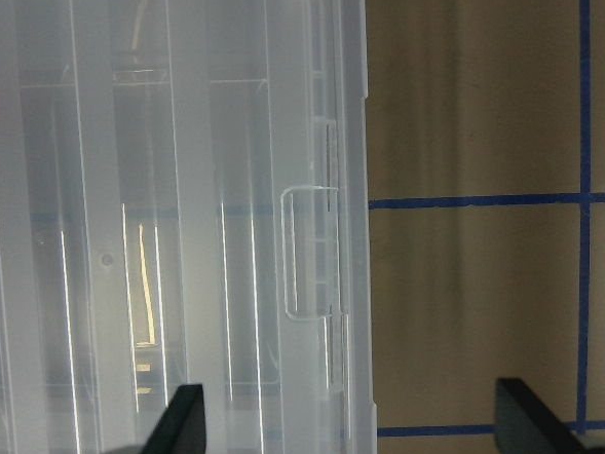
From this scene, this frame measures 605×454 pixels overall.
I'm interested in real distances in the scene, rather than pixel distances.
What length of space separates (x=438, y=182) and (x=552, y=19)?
0.19m

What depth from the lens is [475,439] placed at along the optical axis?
1.648 feet

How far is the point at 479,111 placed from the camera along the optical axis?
0.47 meters

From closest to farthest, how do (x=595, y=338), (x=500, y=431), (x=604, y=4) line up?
(x=500, y=431) → (x=604, y=4) → (x=595, y=338)

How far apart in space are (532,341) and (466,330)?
0.07m

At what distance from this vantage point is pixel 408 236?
48.0 centimetres

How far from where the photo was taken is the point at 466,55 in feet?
1.51

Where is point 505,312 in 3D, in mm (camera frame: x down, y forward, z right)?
(88, 487, 209)

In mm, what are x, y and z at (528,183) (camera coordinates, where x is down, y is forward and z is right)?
(-44, 472, 226)

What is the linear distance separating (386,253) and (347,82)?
0.23 metres

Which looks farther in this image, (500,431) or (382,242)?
(382,242)

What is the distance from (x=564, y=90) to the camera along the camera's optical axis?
1.513ft

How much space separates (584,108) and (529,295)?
0.19 meters

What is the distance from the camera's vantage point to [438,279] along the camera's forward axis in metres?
0.48

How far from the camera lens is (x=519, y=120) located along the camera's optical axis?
465 millimetres

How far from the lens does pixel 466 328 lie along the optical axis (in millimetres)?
489

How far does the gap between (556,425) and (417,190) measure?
0.37 meters

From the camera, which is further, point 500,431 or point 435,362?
point 435,362

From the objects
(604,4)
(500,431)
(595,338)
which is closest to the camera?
(500,431)

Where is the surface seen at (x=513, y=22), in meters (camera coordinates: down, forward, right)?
(-0.198, 0.455, 0.204)

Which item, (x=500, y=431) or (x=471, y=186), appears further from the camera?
(x=471, y=186)

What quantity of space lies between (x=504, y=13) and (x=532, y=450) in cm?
44.6

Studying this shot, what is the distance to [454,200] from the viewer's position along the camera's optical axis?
1.559 ft
